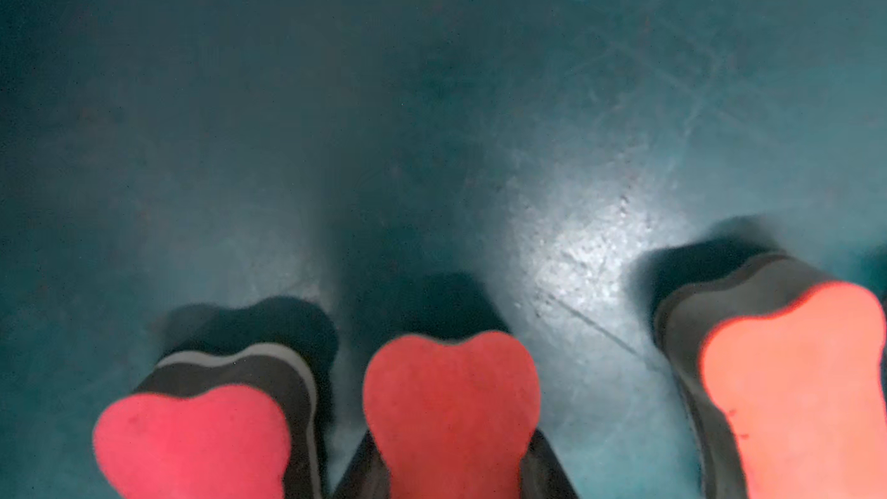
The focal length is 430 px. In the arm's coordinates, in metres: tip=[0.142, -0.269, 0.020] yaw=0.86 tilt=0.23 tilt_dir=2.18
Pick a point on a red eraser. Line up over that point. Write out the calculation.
Red eraser: at (451, 396)
Spot straight below the gripper: (457, 452)
Error right in the image ≈ -0.001 m
Error up in the image ≈ 0.021 m
Image right, in the arm's axes = (cos(yaw), sin(yaw)) = (cos(0.86), sin(0.86)) = (0.652, 0.758)
Image up, in the arm's axes = (-sin(yaw), cos(yaw)) = (-0.758, 0.652)
Move = error right × image right + error up × image up = -0.001 × (0.652, 0.758) + 0.021 × (-0.758, 0.652) = (-0.017, 0.013) m
Goal = tip + move = (0.142, -0.269) + (-0.017, 0.013) = (0.125, -0.256) m
Distance to move = √((-0.017)² + 0.013²) = 0.021 m
Lined up before moving (within 0.02 m)? 0.021 ≥ 0.02, so no
